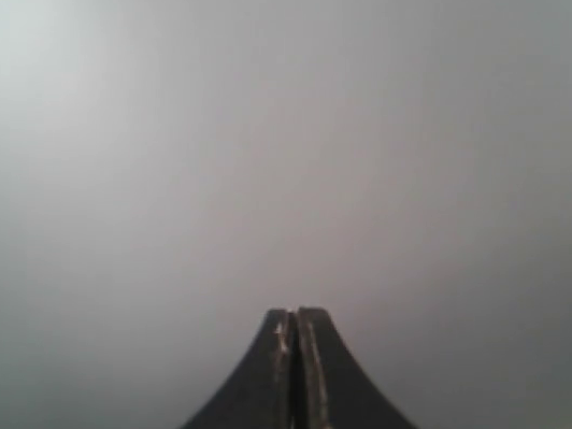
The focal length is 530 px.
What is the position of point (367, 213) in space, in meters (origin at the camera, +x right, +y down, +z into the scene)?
(0.142, -0.002, 0.924)

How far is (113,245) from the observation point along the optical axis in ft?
3.170

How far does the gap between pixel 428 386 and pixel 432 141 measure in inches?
16.96

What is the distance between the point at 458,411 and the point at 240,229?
0.501 metres

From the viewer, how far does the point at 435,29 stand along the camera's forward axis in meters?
0.897

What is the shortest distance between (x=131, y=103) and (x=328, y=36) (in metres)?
0.366

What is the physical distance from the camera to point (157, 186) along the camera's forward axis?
0.952 m

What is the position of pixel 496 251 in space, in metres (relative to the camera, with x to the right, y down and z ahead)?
(0.363, 0.063, 0.911)

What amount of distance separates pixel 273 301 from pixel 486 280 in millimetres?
373

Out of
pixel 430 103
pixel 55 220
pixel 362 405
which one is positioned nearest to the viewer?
pixel 362 405

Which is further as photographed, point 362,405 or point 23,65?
point 23,65

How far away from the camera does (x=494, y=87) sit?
0.895 meters

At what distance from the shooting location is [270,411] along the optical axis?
77mm

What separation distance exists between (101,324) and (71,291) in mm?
80

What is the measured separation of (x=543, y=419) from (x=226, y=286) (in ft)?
1.981

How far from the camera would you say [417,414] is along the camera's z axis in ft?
3.103

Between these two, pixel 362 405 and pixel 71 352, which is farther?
pixel 71 352

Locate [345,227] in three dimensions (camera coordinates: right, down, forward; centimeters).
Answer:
(10.5, 2.3, 92.8)

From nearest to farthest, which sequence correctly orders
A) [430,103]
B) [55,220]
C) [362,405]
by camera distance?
1. [362,405]
2. [430,103]
3. [55,220]

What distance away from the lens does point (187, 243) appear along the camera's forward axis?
95.3 cm

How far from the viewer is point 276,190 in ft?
3.063

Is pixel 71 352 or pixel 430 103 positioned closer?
pixel 430 103

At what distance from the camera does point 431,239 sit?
0.919 meters
